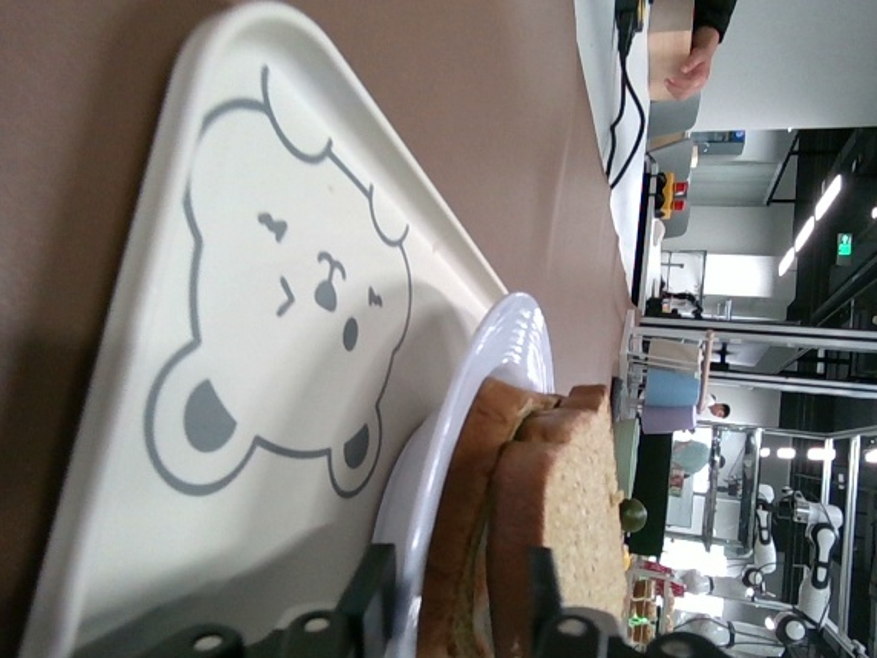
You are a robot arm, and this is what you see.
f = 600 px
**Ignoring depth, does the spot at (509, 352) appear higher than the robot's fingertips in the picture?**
Yes.

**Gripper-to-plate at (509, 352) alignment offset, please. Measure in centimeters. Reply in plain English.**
That's 1.6 centimetres right and 6.5 centimetres up.

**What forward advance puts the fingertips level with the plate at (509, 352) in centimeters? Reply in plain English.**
8.1 centimetres ahead.

